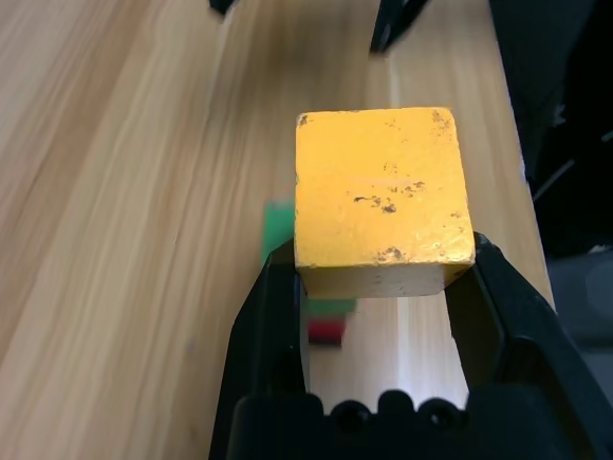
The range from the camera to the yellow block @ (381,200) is 9.8 cm.
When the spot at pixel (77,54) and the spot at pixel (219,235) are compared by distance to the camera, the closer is the spot at pixel (219,235).
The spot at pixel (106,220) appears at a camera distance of 26.7 cm.
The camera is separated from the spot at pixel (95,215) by 26.9 cm.
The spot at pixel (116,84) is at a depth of 31.5 cm.
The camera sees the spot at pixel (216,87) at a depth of 31.3 cm.
